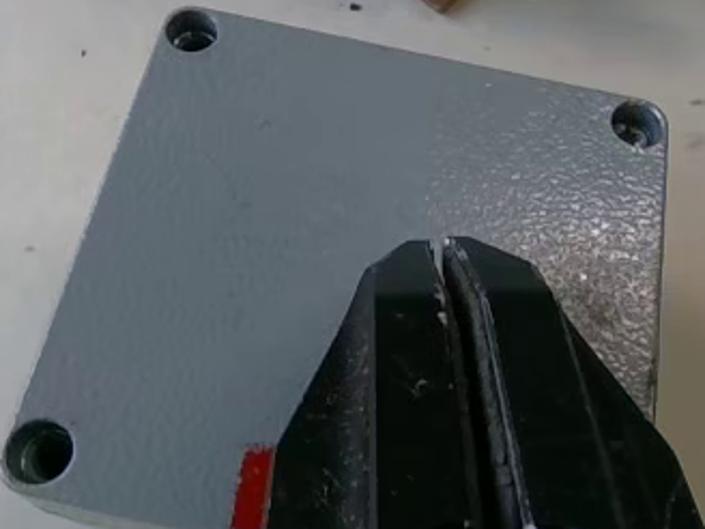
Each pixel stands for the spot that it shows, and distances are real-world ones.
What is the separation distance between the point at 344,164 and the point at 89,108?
91 millimetres

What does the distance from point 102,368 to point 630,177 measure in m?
0.073

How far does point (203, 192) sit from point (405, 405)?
0.174 feet

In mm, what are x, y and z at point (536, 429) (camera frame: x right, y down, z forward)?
(14, 12, 65)

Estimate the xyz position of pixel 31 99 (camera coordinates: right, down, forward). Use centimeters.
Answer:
(-7.0, -3.6, 18.1)

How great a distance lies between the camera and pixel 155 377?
0.101 m

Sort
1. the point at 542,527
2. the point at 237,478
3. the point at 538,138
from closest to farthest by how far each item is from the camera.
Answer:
1. the point at 542,527
2. the point at 237,478
3. the point at 538,138

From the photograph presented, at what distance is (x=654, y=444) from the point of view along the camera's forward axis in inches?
2.66

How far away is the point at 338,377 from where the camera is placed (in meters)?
0.079

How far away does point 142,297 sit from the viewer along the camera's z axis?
105 mm

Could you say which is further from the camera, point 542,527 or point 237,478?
point 237,478

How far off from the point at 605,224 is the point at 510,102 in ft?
0.072

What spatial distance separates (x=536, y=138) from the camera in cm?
11.6

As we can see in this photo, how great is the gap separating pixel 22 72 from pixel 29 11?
0.017m

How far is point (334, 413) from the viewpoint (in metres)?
0.072

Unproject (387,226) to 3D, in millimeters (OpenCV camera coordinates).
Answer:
(5, -5, 109)

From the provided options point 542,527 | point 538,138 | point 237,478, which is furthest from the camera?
point 538,138

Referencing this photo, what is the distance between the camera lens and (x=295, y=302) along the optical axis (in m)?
0.105

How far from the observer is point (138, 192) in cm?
11.0

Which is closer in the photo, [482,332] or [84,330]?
[482,332]

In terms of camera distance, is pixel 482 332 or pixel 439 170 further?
pixel 439 170

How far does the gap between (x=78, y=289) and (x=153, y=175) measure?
0.018 meters

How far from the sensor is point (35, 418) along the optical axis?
0.098m
